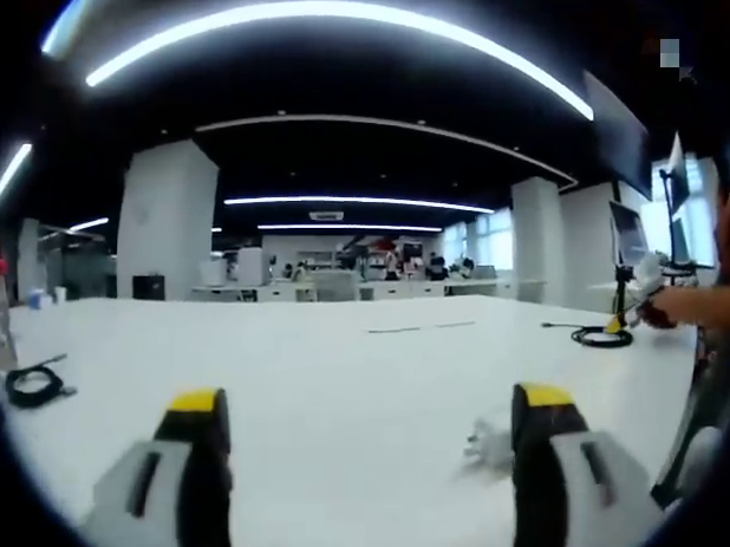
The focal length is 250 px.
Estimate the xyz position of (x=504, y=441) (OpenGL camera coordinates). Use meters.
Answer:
(0.095, -0.113, -0.120)

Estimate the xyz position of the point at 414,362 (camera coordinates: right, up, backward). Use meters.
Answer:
(0.078, -0.140, -0.373)

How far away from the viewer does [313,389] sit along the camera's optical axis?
27.8cm

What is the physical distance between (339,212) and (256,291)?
129.27 inches

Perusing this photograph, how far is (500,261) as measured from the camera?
17.936 ft

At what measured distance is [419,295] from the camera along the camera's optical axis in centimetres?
270.2

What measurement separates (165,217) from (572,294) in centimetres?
684.8

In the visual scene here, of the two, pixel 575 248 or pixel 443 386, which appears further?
pixel 575 248

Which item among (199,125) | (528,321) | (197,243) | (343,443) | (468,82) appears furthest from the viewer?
(197,243)

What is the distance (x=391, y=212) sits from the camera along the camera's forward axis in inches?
213.70

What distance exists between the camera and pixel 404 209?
548.5 cm

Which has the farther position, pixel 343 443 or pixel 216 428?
pixel 343 443

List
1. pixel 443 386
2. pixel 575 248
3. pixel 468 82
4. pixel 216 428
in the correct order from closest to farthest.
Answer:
pixel 216 428 < pixel 443 386 < pixel 468 82 < pixel 575 248

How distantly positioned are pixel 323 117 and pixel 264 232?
320.6cm

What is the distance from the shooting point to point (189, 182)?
2448mm

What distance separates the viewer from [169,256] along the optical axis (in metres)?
2.17

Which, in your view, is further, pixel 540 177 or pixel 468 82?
pixel 540 177

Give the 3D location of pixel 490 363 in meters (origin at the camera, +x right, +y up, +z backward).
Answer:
(0.194, -0.138, -0.330)

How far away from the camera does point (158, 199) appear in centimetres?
214.0

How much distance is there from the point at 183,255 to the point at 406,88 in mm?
3196

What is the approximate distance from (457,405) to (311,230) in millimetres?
5261

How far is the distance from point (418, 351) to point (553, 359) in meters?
0.24

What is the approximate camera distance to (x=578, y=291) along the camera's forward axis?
11.881 feet
